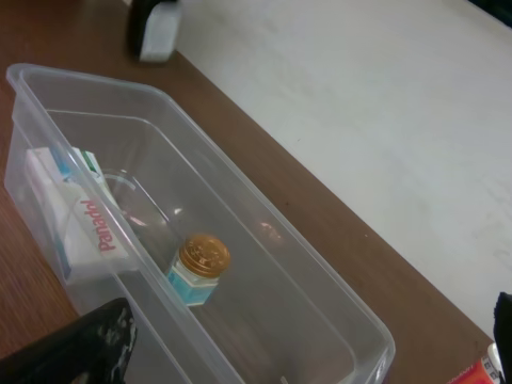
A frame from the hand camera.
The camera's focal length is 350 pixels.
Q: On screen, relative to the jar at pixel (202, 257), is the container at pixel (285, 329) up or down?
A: down
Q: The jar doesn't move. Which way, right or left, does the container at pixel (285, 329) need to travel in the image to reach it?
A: left
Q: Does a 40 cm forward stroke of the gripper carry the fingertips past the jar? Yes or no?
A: Yes
